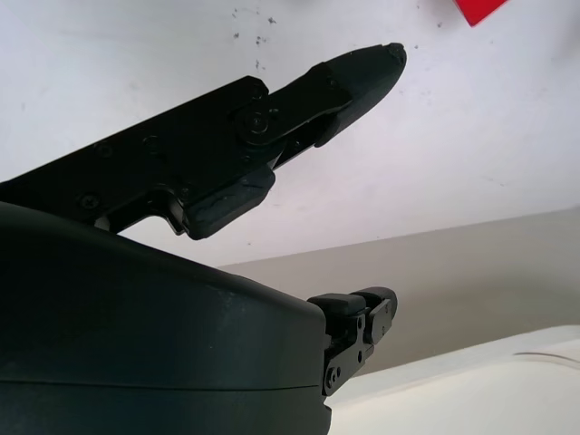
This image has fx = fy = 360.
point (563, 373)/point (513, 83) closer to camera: point (513, 83)
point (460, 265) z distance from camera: 1124 mm
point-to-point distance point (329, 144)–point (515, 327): 977 mm
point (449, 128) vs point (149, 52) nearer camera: point (149, 52)
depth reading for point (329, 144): 438 mm
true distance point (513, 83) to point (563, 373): 984 mm
